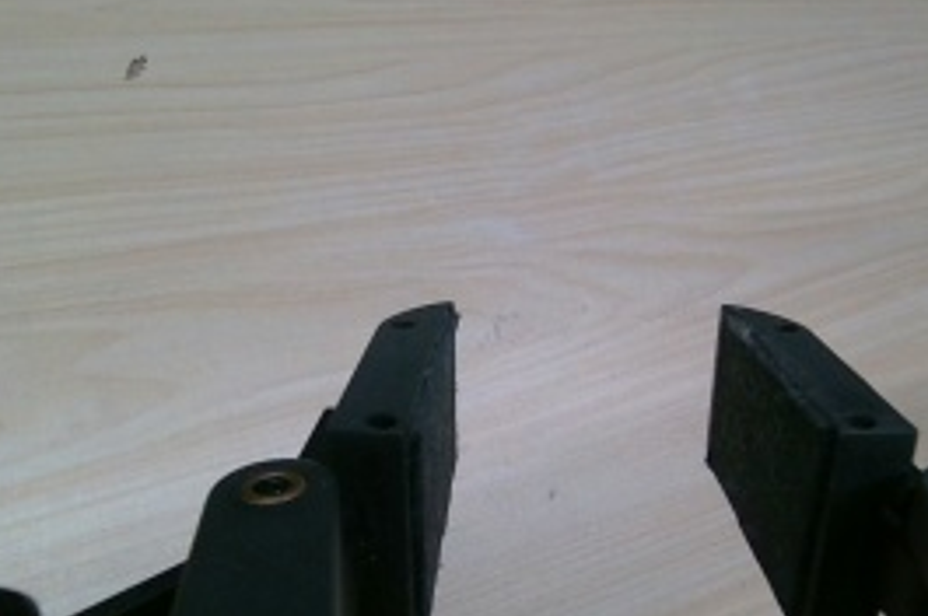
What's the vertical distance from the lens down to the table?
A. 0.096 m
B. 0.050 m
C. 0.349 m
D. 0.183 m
D.
